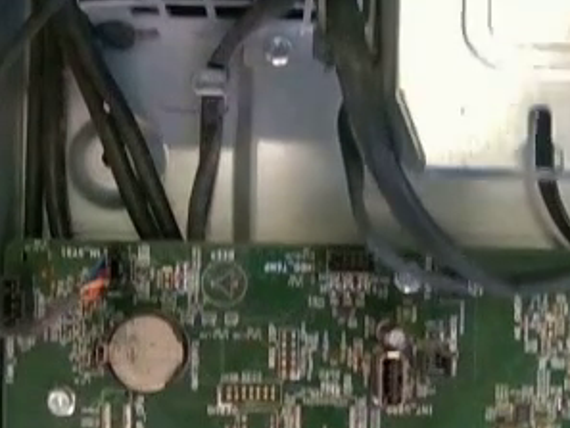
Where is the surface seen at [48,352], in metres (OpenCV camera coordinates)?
(-0.064, 0.038, 0.206)

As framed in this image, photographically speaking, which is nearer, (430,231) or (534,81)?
(534,81)

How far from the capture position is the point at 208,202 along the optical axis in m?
0.223

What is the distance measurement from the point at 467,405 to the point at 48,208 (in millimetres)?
131

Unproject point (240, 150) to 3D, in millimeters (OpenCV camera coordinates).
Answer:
(-13, -18, 226)

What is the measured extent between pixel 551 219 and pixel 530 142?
0.100 m

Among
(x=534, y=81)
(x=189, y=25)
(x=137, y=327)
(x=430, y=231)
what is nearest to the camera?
(x=534, y=81)

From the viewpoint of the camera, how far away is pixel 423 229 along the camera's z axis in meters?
0.154

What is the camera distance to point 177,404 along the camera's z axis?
0.672 ft

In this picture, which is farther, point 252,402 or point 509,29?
point 252,402

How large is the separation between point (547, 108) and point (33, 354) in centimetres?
14.7

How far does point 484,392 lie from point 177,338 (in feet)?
0.280

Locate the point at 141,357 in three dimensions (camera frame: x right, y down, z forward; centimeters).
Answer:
(-3.8, 3.8, 20.0)

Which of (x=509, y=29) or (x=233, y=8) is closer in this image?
(x=509, y=29)

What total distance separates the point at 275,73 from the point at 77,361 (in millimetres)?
99

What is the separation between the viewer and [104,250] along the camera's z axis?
20.6 centimetres

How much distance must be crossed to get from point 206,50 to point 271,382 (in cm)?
9.8

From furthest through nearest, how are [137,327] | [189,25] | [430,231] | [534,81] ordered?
[189,25]
[137,327]
[430,231]
[534,81]

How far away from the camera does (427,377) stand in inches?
8.12

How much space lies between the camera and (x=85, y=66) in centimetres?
21.8

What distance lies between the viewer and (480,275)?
0.584 feet

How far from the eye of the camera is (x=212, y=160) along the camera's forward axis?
224 mm

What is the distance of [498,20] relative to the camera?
13.0cm
